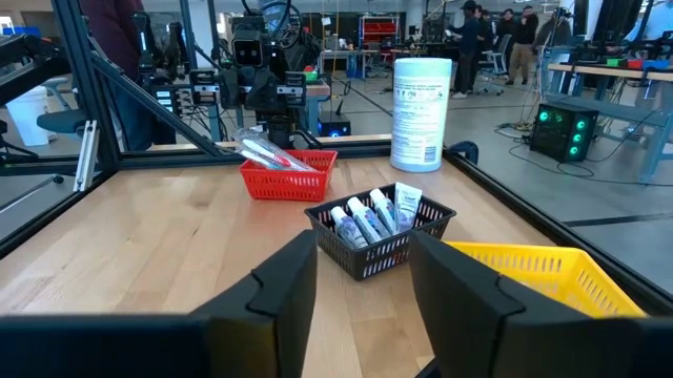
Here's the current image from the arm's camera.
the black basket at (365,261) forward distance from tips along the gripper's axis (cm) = 21.7
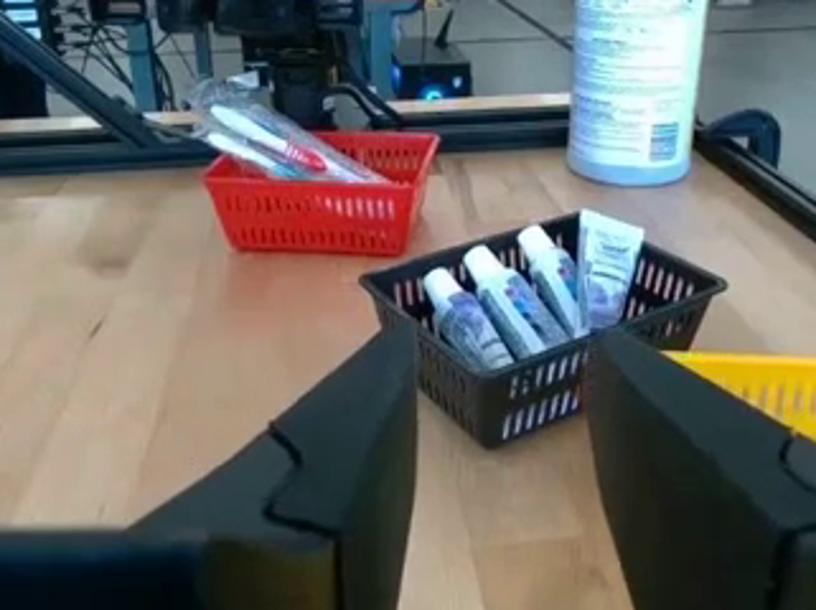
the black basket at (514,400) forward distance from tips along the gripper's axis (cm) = 21.8
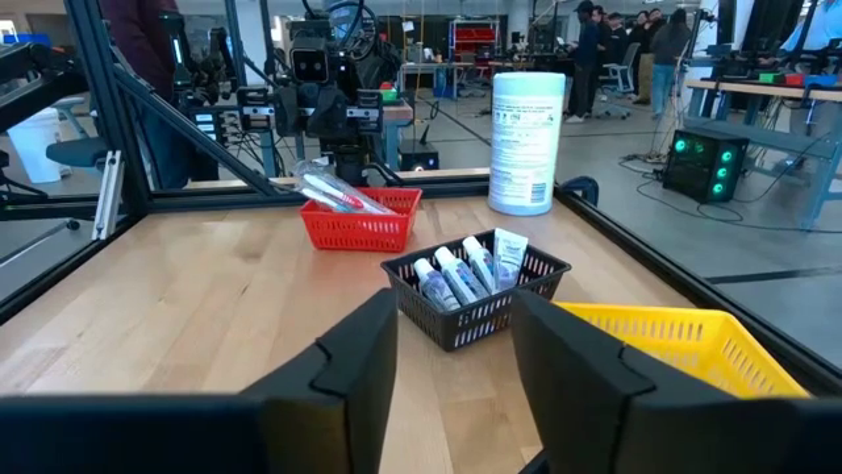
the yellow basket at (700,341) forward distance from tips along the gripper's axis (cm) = 18.6
